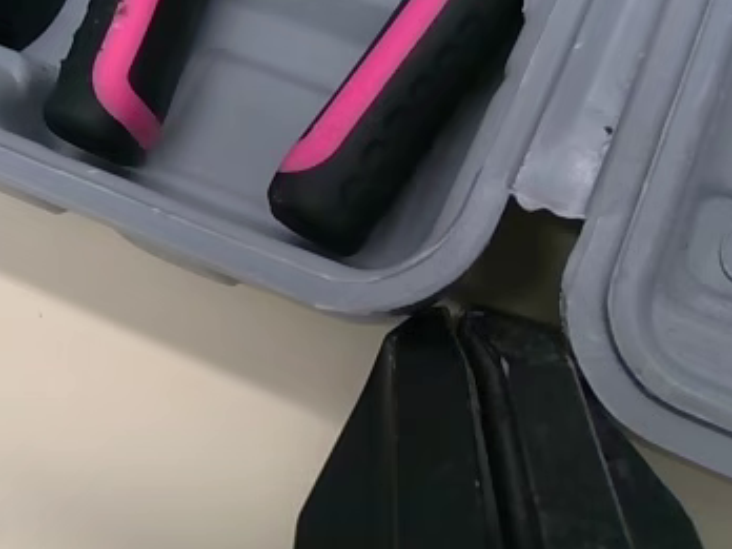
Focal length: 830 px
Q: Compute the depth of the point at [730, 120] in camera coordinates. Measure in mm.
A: 96
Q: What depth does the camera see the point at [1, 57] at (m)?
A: 0.103
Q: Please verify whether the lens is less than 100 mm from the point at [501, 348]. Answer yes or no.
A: Yes
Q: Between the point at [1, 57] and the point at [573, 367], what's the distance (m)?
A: 0.079
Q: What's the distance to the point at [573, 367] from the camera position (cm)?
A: 8.2
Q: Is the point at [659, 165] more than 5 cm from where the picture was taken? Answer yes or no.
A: Yes
